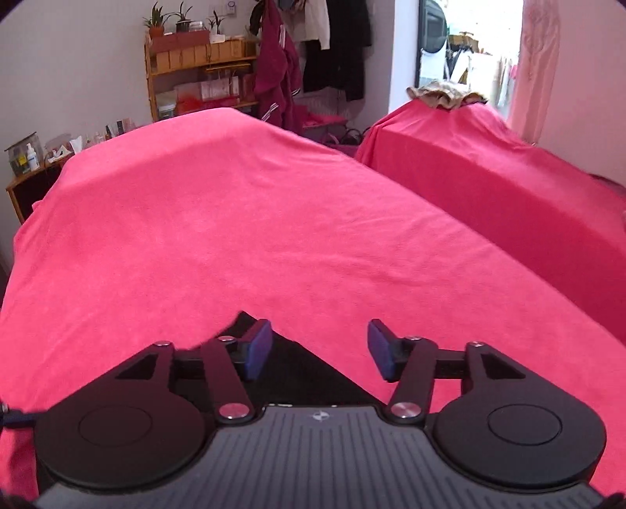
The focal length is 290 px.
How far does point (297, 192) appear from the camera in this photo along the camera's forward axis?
454 millimetres

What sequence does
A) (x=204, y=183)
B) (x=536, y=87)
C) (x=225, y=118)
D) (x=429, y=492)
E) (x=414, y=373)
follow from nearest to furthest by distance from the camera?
1. (x=429, y=492)
2. (x=414, y=373)
3. (x=204, y=183)
4. (x=225, y=118)
5. (x=536, y=87)

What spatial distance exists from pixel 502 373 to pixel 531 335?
250 mm

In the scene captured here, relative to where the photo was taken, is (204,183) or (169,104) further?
(169,104)

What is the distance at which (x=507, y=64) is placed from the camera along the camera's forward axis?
2924 mm

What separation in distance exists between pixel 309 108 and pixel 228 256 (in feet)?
6.091

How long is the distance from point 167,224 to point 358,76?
1.782 m

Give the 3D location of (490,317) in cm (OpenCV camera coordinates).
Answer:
(18.1, 6.7, 26.9)

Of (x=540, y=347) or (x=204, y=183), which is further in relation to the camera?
(x=204, y=183)

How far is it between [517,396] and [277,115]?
5.765ft

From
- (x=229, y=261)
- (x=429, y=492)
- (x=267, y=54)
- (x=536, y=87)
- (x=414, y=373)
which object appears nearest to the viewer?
(x=429, y=492)

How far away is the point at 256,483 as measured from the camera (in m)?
0.036

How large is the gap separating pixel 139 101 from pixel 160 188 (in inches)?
56.99

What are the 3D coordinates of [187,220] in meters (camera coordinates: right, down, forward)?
(-0.193, -0.050, 0.394)

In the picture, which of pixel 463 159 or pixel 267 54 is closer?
pixel 463 159

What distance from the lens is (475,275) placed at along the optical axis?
0.315m

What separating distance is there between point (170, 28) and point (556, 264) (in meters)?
2.031

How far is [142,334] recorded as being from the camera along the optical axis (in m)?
0.240

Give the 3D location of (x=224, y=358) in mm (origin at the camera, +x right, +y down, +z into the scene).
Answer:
(-29, 31, 81)

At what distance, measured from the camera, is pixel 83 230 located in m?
0.330

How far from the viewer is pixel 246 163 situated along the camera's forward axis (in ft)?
1.611

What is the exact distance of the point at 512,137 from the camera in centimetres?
89.7

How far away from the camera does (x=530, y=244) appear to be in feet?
2.042
